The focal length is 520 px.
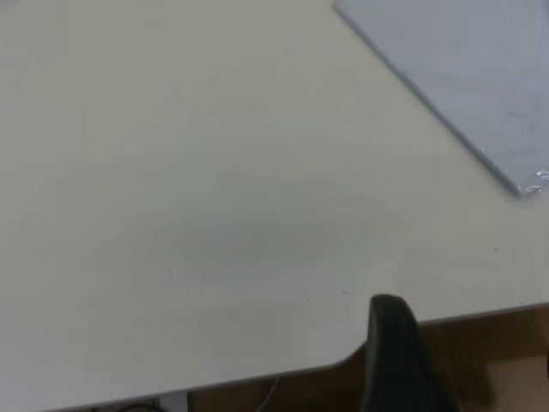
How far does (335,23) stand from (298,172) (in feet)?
0.668

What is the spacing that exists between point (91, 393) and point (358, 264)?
25.9 cm

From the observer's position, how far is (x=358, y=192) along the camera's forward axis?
20.66 inches

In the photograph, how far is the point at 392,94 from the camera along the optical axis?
1.884ft

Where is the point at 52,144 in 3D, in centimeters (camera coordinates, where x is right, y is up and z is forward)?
(-23.6, 7.0, 55.1)

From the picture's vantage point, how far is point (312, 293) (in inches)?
19.02

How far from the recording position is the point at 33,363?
0.458 metres

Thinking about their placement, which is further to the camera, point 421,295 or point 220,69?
point 220,69

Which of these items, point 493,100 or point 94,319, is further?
point 493,100

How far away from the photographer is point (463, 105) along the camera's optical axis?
1.854 ft

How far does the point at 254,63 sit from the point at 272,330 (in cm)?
30.0

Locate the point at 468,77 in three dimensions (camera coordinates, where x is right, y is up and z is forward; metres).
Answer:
(0.206, 0.148, 0.581)

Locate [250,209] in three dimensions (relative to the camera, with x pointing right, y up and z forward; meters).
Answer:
(-0.030, 0.002, 0.518)

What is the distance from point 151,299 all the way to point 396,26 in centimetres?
41.0

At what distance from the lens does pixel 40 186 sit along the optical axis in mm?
530

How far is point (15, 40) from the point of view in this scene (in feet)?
2.005

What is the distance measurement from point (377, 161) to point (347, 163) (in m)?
0.031

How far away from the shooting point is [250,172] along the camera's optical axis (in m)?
0.535

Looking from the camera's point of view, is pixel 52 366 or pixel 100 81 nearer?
pixel 52 366

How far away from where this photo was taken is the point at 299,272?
1.610 feet

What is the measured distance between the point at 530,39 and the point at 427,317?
352 millimetres
